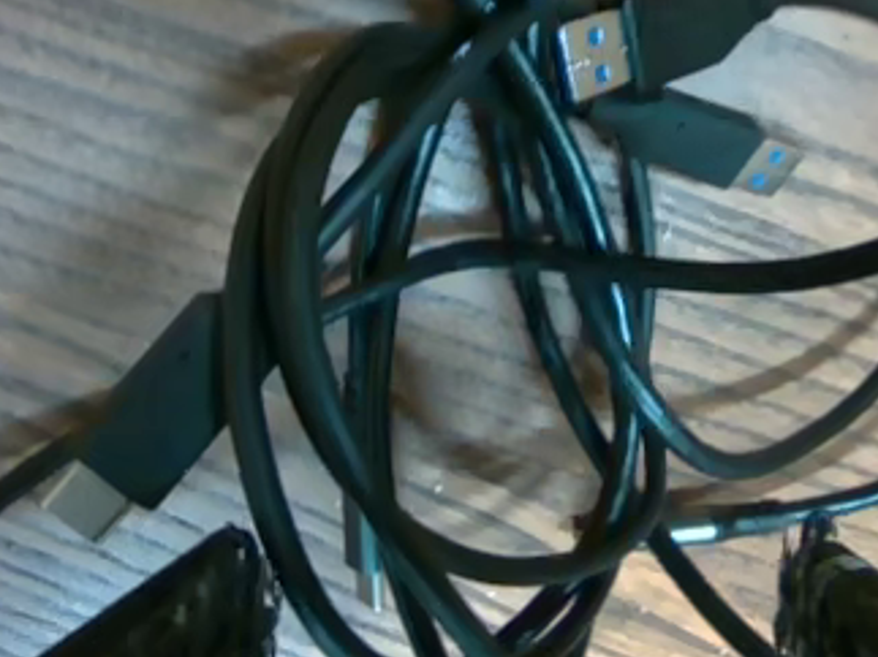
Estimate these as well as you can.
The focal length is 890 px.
Would you mind estimating how wide the connector near 694,139 is? Approximately 1.4 cm.
Depth to the connector near 694,139, please. Close to 16.9 cm.
